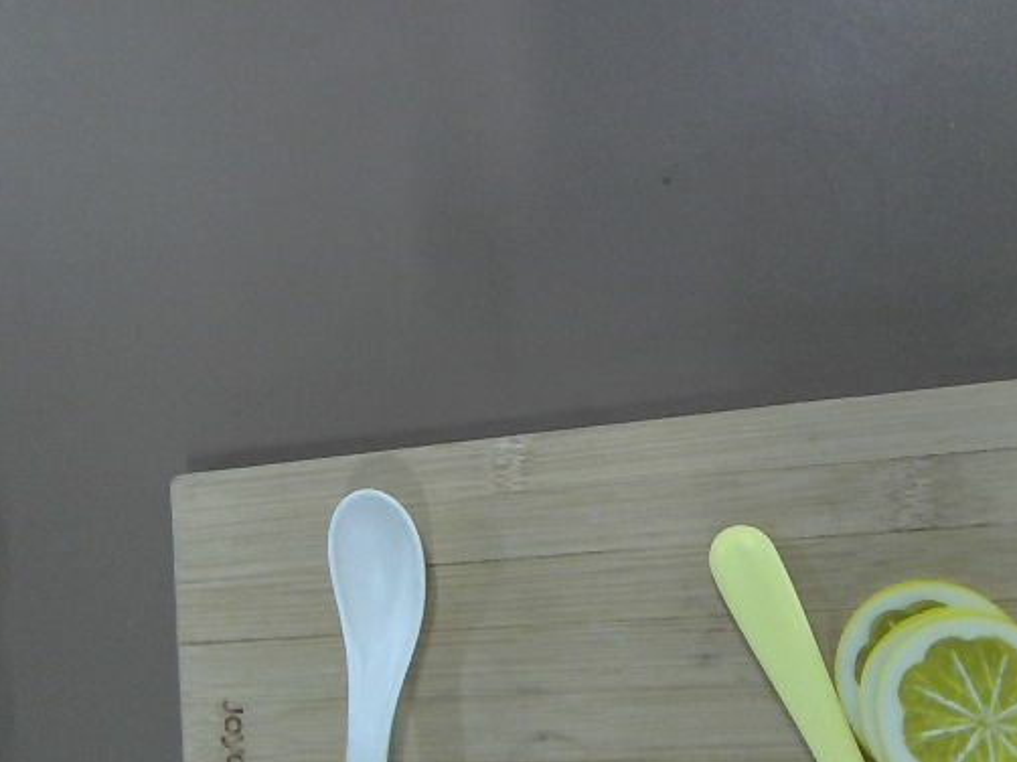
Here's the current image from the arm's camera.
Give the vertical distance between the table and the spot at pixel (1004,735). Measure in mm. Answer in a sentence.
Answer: Relative to the table, the height of the spot at pixel (1004,735) is 32 mm.
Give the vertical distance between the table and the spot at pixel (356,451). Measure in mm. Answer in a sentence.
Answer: The spot at pixel (356,451) is 0 mm above the table.
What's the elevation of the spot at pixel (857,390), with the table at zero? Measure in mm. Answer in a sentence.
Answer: The spot at pixel (857,390) is 0 mm above the table.
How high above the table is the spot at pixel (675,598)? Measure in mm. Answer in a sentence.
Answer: Measured up from the table, the spot at pixel (675,598) is at 15 mm.
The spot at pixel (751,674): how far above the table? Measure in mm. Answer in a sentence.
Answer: Relative to the table, the height of the spot at pixel (751,674) is 16 mm.
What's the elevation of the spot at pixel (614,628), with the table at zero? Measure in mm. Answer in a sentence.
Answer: Relative to the table, the height of the spot at pixel (614,628) is 15 mm.
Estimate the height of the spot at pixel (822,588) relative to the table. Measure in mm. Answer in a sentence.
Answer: The spot at pixel (822,588) is 17 mm above the table.
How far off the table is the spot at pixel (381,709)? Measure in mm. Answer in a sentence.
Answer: Measured up from the table, the spot at pixel (381,709) is at 27 mm.
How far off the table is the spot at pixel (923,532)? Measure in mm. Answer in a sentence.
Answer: The spot at pixel (923,532) is 16 mm above the table.
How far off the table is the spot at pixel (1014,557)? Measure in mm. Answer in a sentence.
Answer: The spot at pixel (1014,557) is 16 mm above the table.
